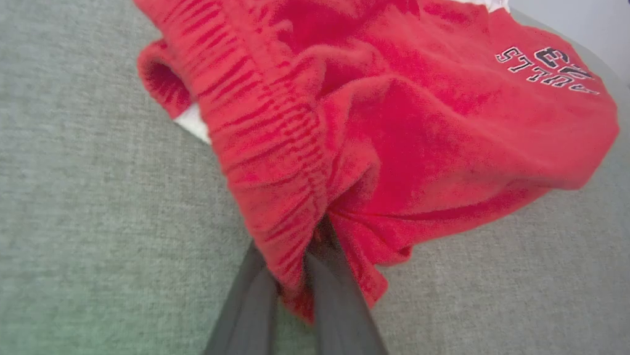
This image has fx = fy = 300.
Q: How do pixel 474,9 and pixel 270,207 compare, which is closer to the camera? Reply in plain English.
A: pixel 270,207
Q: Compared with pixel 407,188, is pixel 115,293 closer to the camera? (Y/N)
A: Y
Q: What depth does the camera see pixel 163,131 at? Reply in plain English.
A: The camera is 0.093 m from pixel 163,131.
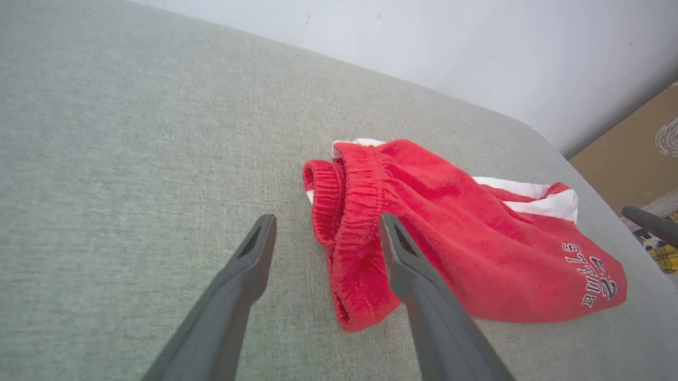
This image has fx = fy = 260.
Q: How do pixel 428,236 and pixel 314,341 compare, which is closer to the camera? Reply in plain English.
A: pixel 314,341
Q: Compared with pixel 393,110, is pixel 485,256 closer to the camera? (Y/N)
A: Y
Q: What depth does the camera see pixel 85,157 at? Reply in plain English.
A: The camera is 0.136 m from pixel 85,157.
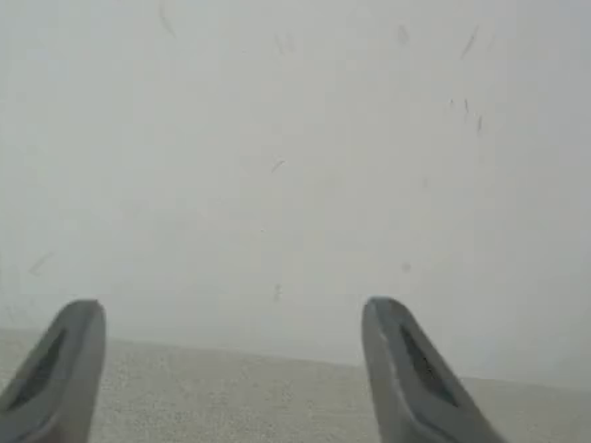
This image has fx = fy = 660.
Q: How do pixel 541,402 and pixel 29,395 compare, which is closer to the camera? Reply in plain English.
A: pixel 29,395
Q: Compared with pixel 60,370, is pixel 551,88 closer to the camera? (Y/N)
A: N
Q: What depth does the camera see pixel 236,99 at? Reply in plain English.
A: The camera is 0.573 m from pixel 236,99.
